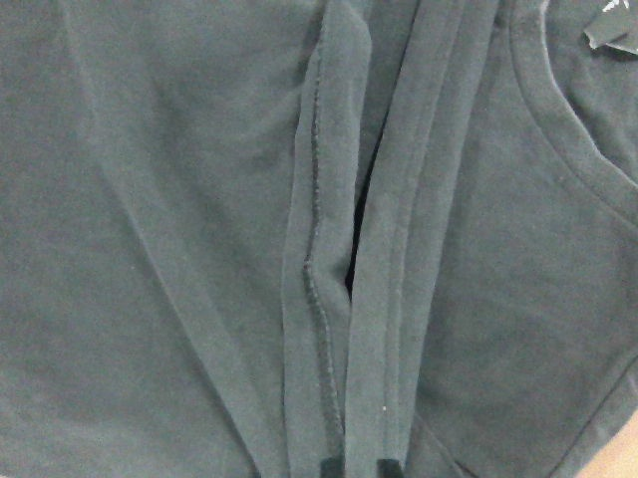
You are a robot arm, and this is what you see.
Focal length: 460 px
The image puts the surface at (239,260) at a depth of 20.5 cm.
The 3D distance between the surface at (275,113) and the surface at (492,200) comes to 10.9 cm.
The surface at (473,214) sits 20.8 cm from the camera.
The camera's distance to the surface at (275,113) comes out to 21.9 cm.
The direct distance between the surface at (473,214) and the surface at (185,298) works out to 13.3 cm.
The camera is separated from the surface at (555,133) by 21.2 cm.
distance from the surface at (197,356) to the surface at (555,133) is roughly 18.8 cm
